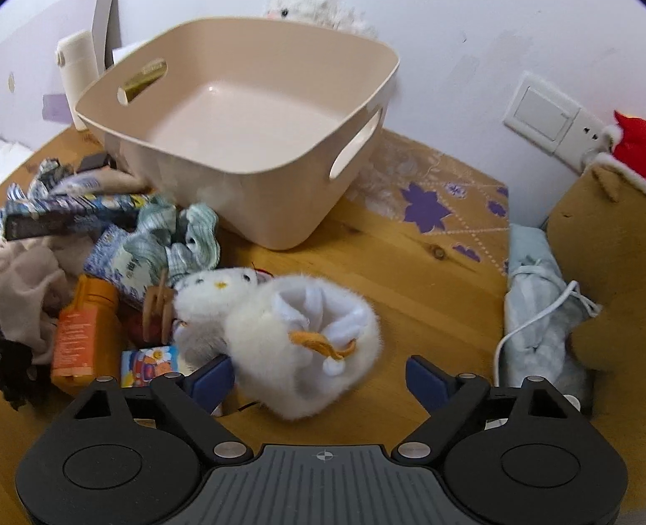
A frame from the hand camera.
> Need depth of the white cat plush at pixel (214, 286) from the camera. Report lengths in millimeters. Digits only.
183
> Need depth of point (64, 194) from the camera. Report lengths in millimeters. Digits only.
193
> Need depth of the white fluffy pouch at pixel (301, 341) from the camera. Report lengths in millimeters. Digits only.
143
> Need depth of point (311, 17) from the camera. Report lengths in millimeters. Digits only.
276
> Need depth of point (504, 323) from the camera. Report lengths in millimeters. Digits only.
249
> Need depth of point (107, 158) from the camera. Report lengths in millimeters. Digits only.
292
